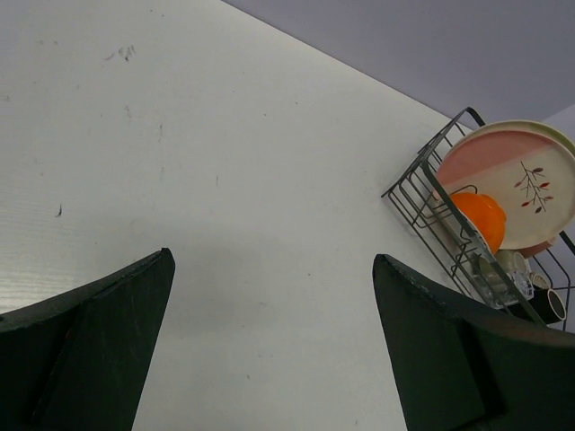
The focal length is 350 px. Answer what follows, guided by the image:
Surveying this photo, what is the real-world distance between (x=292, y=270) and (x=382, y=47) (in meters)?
0.454

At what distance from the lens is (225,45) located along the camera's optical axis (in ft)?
1.669

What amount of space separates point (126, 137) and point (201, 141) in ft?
0.283

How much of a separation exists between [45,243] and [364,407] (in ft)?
1.261

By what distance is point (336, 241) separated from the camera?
488 mm

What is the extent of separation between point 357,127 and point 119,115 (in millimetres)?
381

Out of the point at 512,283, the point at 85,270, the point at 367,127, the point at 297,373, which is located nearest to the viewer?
the point at 85,270

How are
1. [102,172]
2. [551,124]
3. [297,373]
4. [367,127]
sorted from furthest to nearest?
1. [551,124]
2. [367,127]
3. [297,373]
4. [102,172]

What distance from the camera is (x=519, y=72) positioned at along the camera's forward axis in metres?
0.695

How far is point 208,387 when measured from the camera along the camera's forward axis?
0.336 meters

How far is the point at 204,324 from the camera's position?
354mm

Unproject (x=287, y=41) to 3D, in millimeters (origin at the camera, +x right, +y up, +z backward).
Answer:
(3, 296, -588)

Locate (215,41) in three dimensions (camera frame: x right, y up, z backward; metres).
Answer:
(-0.102, 0.252, -0.501)

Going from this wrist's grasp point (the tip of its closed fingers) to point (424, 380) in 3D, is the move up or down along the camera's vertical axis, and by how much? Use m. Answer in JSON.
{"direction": "down", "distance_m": 0.027}

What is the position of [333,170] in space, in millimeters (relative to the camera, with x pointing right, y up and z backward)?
(73, 73, -537)

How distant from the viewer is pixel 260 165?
465mm

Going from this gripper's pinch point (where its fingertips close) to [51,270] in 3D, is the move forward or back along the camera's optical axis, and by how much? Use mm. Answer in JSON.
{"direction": "forward", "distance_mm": 152}

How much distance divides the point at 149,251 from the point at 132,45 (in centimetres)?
26.1

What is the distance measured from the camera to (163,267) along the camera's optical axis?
0.455 ft

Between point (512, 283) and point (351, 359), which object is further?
point (512, 283)

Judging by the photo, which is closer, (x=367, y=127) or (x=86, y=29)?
(x=86, y=29)

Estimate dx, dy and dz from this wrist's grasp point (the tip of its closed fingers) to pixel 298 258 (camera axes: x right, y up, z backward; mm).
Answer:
(22, -33, -296)

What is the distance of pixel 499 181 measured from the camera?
56.0 centimetres

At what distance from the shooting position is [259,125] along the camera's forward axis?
0.489 metres

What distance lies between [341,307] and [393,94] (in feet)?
1.548

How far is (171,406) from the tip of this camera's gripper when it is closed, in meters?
0.244
